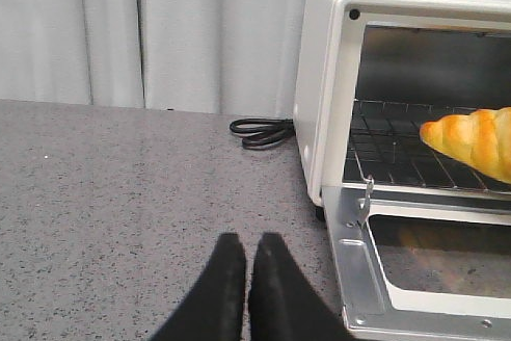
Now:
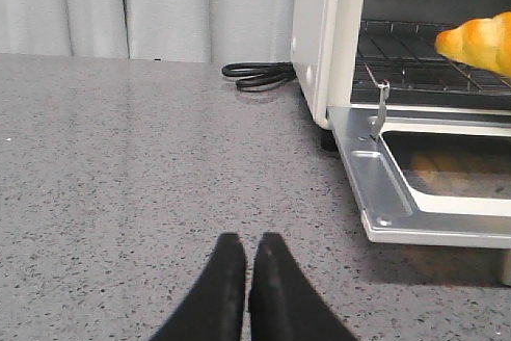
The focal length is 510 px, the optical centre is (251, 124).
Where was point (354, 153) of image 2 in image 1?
[341, 241]
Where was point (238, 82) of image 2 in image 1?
[244, 140]
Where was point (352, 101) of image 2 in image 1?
[344, 180]
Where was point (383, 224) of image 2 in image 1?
[359, 322]
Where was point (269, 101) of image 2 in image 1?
[272, 161]
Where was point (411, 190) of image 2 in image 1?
[388, 284]
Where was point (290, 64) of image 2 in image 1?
[292, 123]
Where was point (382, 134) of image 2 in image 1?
[368, 219]
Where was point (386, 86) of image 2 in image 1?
[371, 181]
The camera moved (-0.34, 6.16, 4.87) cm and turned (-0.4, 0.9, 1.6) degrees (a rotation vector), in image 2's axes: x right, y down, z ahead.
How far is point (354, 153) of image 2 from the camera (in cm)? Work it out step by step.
Match in image 1: (341, 241)
Lens distortion: small
Without the rotation = (341, 241) rotated by (0.4, -0.9, -1.6) degrees = (336, 235)
Disparity in y = 235 - 153 = 82 px
Pixels from centre = 235 - 124 = 111 px
Depth = (focal length × move down - pixels from centre × move ahead) / disparity = (510 × 6.16 - 111 × 4.87) / 82 = (3141.6 - 540.57) / 82 = 2601.03 / 82 = 31.7 cm
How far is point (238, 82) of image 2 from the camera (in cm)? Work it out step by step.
Match in image 1: (244, 140)
Lens distortion: small
Without the rotation = (244, 140) rotated by (0.4, -0.9, -1.6) degrees = (236, 137)
Disparity in y = 137 - 82 = 55 px
Pixels from centre = 137 - 124 = 13 px
Depth = (focal length × move down - pixels from centre × move ahead) / disparity = (510 × 6.16 - 13 × 4.87) / 55 = (3141.6 - 63.31) / 55 = 3078.29 / 55 = 56.0 cm
